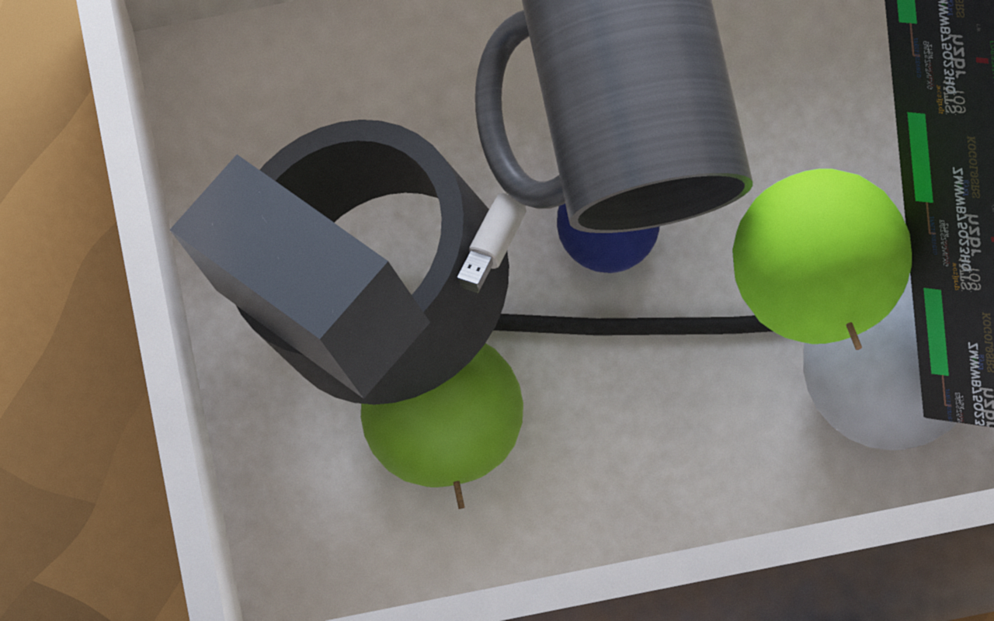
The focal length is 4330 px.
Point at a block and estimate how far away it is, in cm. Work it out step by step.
Position in the image: (300, 275)
Opposite edges: (197, 198), (405, 351)
Size in the image = sqrt((405 - 197)^2 + (351 - 198)^2) = 258 px
Real size: about 9.1 cm
Distance = focal length * real size / size in the image = 4330 * 9.1 / 258 = 152.7 cm
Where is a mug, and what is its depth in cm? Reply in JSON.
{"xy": [620, 112], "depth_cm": 148.4}
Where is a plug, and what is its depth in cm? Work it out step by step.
Position in the image: (491, 241)
Opposite edges: (467, 289), (513, 199)
Size in the image = sqrt((513 - 467)^2 + (289 - 199)^2) = 101 px
Real size: about 3.7 cm
Distance = focal length * real size / size in the image = 4330 * 3.7 / 101 = 158.6 cm
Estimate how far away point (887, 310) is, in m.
1.52
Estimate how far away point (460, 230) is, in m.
1.54
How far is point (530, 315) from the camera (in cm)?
164.2
